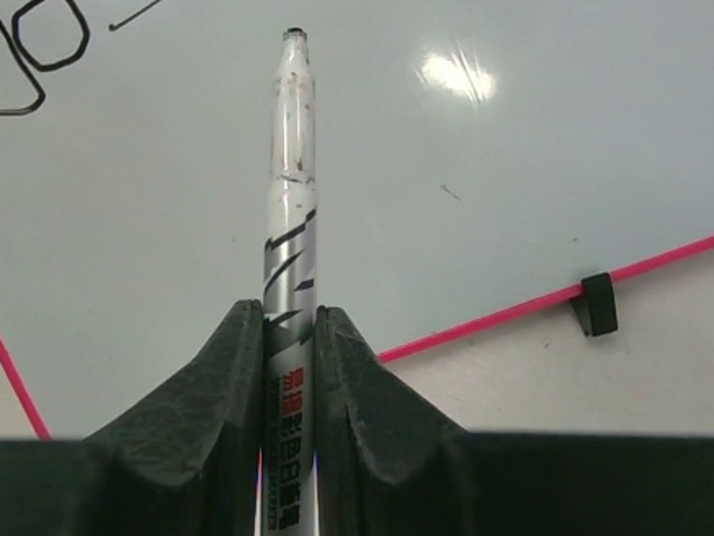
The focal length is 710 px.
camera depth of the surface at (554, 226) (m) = 0.344
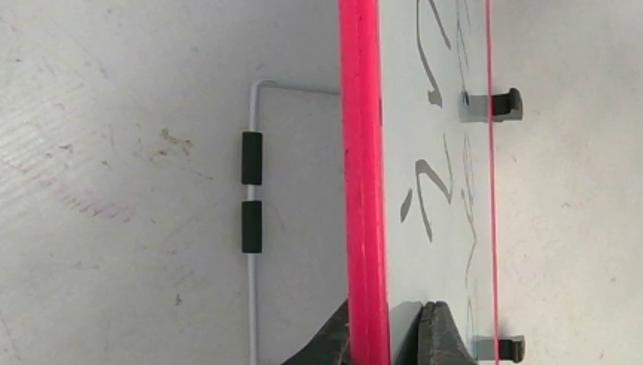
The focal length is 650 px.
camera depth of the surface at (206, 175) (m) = 0.329
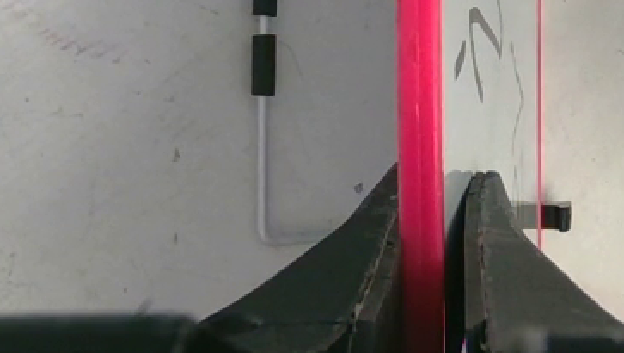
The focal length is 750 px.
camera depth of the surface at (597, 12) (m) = 0.415
